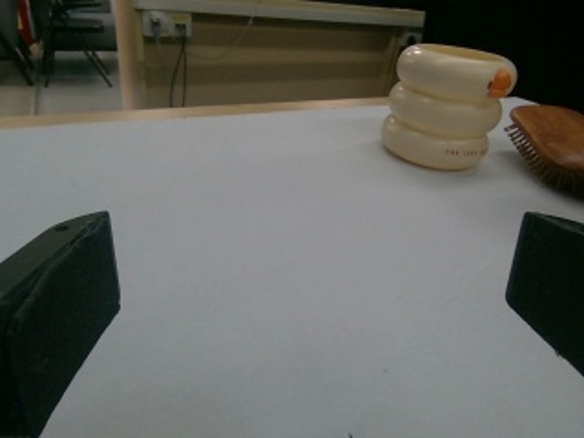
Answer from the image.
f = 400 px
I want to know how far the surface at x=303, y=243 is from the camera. approx. 0.246 m
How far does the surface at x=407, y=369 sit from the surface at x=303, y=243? approx. 0.098 m
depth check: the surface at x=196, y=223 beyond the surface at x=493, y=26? no
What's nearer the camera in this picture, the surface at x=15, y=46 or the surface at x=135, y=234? the surface at x=135, y=234
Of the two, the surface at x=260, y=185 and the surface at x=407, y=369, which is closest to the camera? the surface at x=407, y=369
